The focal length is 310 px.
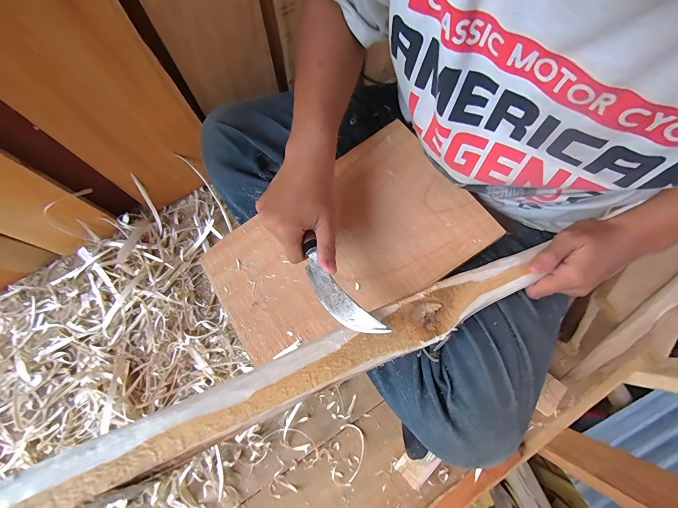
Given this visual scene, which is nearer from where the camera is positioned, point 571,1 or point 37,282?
point 571,1

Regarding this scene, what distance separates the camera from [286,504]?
0.475m

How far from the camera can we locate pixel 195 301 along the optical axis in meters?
0.562

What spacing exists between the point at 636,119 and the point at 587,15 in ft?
0.250

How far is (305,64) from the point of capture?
1.104 feet

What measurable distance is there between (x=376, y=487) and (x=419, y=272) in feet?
1.187

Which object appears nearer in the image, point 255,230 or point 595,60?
point 595,60

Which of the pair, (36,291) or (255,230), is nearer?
(255,230)

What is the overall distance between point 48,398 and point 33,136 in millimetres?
410

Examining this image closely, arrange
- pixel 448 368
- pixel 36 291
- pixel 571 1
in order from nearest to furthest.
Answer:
pixel 571 1 → pixel 448 368 → pixel 36 291

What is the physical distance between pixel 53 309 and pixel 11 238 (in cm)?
13.7

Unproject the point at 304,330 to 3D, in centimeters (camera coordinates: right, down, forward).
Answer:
(-4.1, 9.0, 36.5)

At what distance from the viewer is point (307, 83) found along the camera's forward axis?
0.336 m

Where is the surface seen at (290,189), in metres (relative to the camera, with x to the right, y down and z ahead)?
(-0.049, -0.066, 0.318)

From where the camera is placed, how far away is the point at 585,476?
16.21 inches

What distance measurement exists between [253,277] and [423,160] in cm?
26.3

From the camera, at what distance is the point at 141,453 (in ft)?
0.700

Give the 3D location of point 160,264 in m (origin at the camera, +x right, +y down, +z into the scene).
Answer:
(-0.322, 0.019, 0.560)

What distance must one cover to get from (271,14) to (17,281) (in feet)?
2.061

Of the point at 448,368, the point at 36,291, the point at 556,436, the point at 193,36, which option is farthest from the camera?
the point at 36,291

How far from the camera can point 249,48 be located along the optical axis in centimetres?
43.3

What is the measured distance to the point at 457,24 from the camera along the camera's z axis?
226mm

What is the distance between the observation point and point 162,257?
1.832 ft
